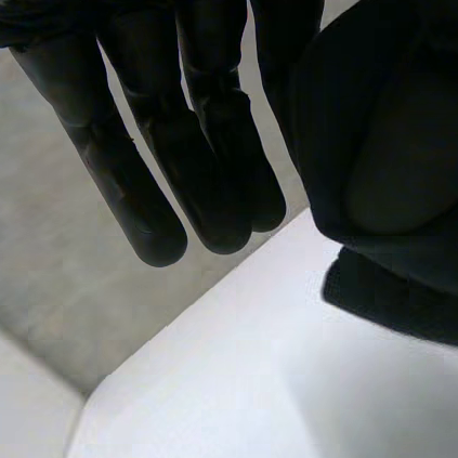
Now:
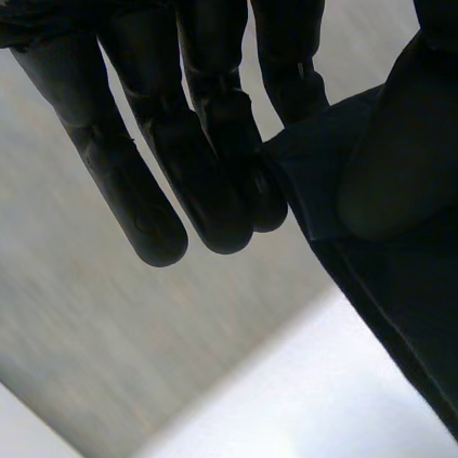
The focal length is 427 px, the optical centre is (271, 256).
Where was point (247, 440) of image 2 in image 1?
[187, 355]
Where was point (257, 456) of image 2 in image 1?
[192, 367]
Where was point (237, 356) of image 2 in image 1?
[190, 285]
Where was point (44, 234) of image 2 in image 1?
out of view
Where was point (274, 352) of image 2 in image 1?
[222, 281]
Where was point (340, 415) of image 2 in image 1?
[258, 331]
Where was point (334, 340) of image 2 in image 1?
[269, 269]
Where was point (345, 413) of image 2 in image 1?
[263, 329]
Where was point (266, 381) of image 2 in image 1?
[211, 306]
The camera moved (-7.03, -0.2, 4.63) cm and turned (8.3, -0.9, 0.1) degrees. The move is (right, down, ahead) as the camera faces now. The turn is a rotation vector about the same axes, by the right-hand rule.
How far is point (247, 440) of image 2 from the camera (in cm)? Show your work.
In image 1: (187, 355)
Lens distortion: small
Without the rotation = (187, 355) rotated by (-8.3, 0.9, -0.1) degrees = (191, 423)
Shift in x = 191 - 247 = -56 px
Pixels from centre = 191 - 271 = -80 px
Depth = (focal length * move right - pixels from centre * move ahead) / shift = (427 * (-7.03) - (-80) * 4.63) / (-56) = (-3001.81 - (-370.4)) / (-56) = -2631.41 / (-56) = 47.0 cm
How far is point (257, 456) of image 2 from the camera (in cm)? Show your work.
In image 1: (192, 367)
Lens distortion: small
Without the rotation = (192, 367) rotated by (-8.3, 0.9, -0.1) degrees = (195, 436)
Shift in x = 195 - 257 = -62 px
Pixels from centre = 195 - 271 = -76 px
Depth = (focal length * move right - pixels from centre * move ahead) / shift = (427 * (-7.03) - (-76) * 4.63) / (-62) = (-3001.81 - (-351.88)) / (-62) = -2649.93 / (-62) = 42.7 cm
